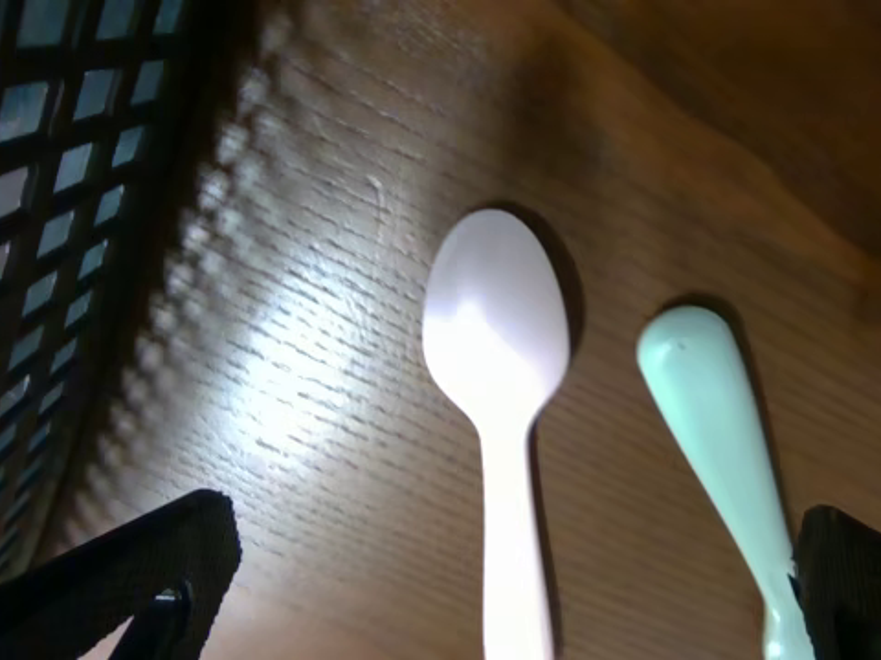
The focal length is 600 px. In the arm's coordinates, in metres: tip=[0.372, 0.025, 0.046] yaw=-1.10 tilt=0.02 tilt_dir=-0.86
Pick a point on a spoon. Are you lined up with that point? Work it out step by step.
Spoon: at (492, 314)
Spot straight below the gripper: (506, 376)
Error right in the image ≈ -0.004 m
Error up in the image ≈ 0.017 m
Image right, in the arm's axes = (cos(yaw), sin(yaw)) = (cos(-1.10), sin(-1.10)) = (0.454, -0.891)
Image up, in the arm's axes = (-sin(yaw), cos(yaw)) = (0.891, 0.454)
Move = error right * image right + error up * image up = -0.004 * (0.454, -0.891) + 0.017 * (0.891, 0.454) = (0.013, 0.011) m
Target = tip + move = (0.372, 0.025) + (0.013, 0.011) = (0.385, 0.036) m
Distance to move = sqrt(0.013^2 + 0.011^2) = 0.017 m
Lined up (within 0.02 m)? 0.017 < 0.02, so yes
